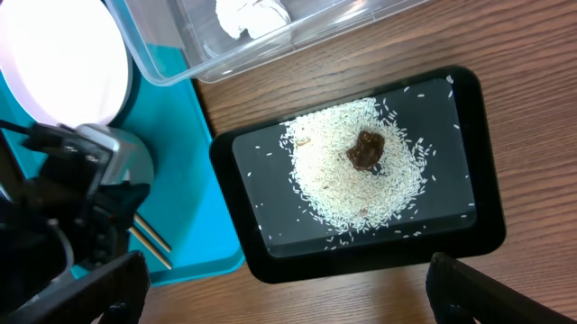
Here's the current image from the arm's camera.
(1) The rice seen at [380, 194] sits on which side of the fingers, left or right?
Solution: Right.
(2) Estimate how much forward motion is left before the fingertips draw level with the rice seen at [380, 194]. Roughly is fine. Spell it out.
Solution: Two hundred twelve millimetres.
